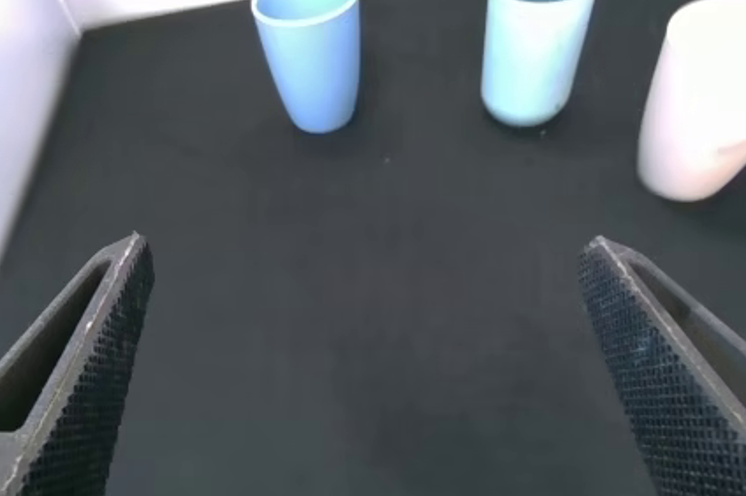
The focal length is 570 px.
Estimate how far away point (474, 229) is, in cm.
38.3
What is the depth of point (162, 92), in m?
0.556
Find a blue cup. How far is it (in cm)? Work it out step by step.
Pixel: (308, 50)
Edge pixels: (264, 53), (359, 53)
Size in pixels = 359 - 264 = 95 px
True size ~ 7.1 cm
Distance from the camera = focal length * true size / size in pixels = 570 * 7.1 / 95 = 42.6 cm
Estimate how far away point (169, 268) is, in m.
0.404
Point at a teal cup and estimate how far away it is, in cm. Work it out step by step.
Pixel: (537, 44)
Edge pixels: (485, 43), (582, 50)
Size in pixels = sqrt((582 - 485)**2 + (50 - 43)**2) = 97 px
True size ~ 6.5 cm
Distance from the camera = focal length * true size / size in pixels = 570 * 6.5 / 97 = 38.2 cm
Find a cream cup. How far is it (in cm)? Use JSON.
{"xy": [729, 94], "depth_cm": 30.9}
